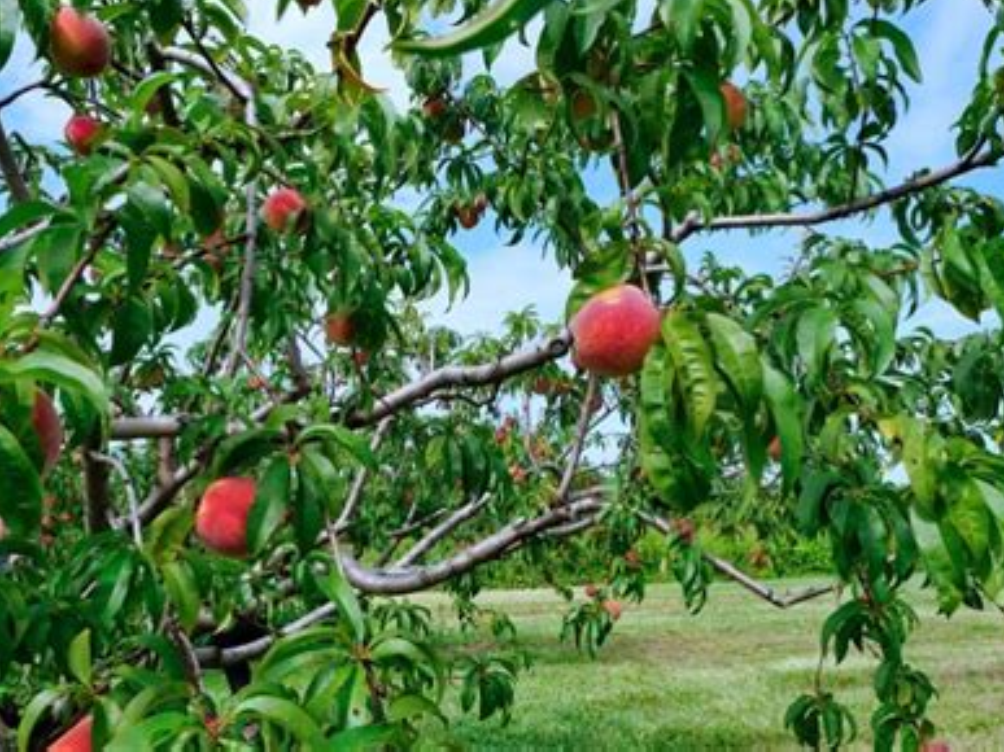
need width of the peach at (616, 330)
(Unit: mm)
About 68 mm.
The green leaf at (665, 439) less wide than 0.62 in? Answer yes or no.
No.
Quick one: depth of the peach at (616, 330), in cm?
About 123.6 cm.
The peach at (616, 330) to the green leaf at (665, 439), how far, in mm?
About 115 mm.
